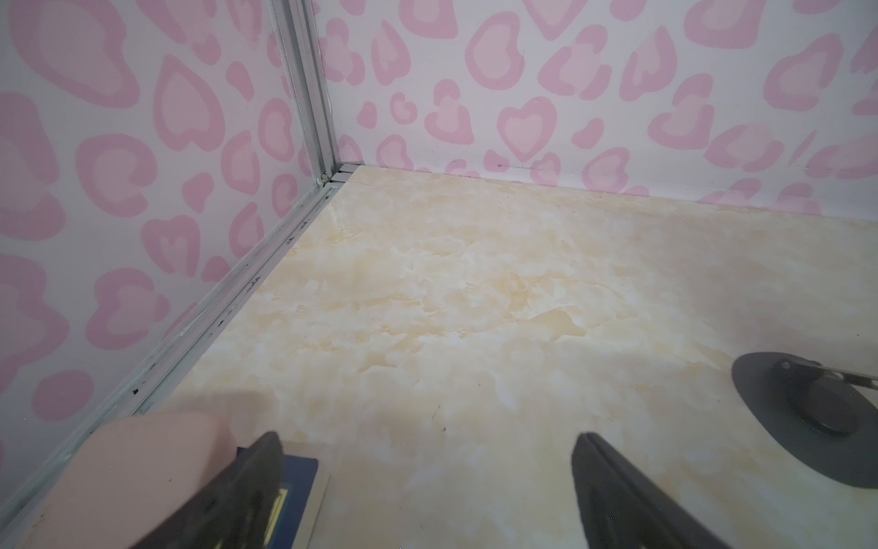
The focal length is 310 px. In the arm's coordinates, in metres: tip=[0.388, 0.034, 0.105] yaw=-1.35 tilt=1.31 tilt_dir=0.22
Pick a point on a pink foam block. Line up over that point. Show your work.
Pink foam block: at (142, 475)
Going straight down, the gripper lands at: (423, 530)
Gap right in the picture: about -0.127 m
Gap up in the picture: about 0.012 m
Picture right, in the arm's axes = (cos(yaw), sin(yaw)) = (cos(-1.35), sin(-1.35)) = (0.219, -0.976)
Picture up, in the arm's axes = (-sin(yaw), cos(yaw)) = (0.976, 0.219)
Move = gap right * picture right + gap up * picture up = -0.127 * (0.219, -0.976) + 0.012 * (0.976, 0.219) = (-0.016, 0.127) m
Target = tip + move = (0.388, 0.034) + (-0.016, 0.127) = (0.372, 0.161) m
Length of the move = sqrt((-0.016)^2 + 0.127^2) = 0.128 m
Lined up before moving (within 0.02 m)? 0.128 >= 0.02, so no
